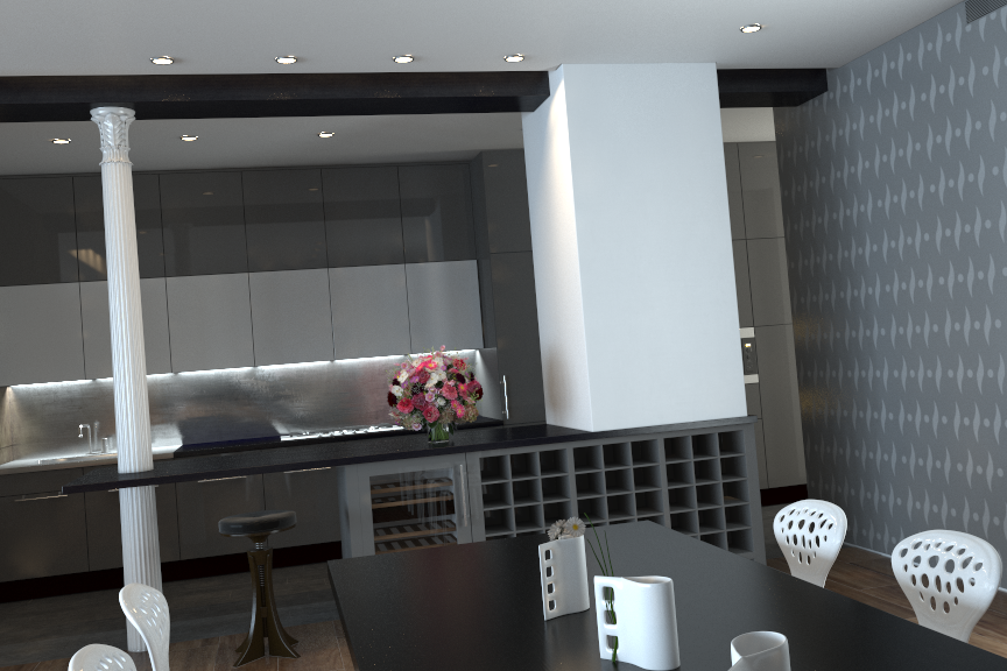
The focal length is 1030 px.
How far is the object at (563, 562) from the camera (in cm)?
264.2
